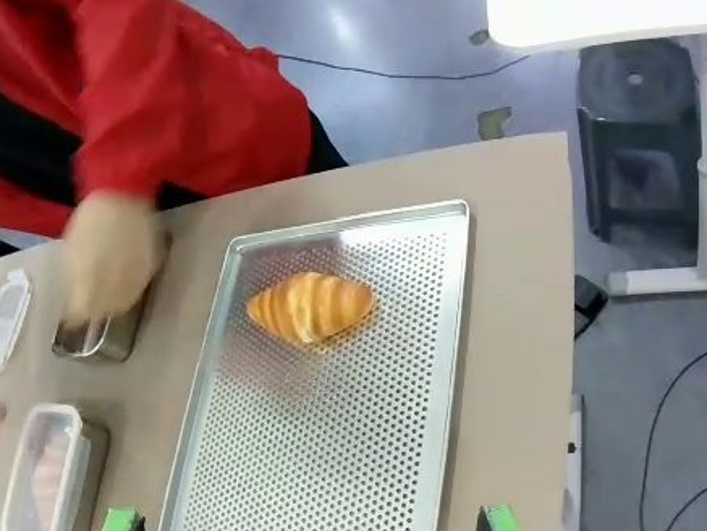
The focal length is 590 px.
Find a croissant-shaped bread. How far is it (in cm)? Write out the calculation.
Position in the image: (308, 308)
Opposite edges: (296, 274), (326, 337)
Size in the image = √((326 - 296)² + (337 - 274)²) = 70 px
True size ≈ 6.9 cm
Depth = focal length · true size / size in the image = 590 · 6.9 / 70 = 58.2 cm
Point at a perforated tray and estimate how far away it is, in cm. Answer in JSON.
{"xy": [304, 489], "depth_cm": 53.9}
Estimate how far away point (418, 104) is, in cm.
188.6
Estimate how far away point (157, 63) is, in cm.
51.4
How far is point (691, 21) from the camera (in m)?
0.484
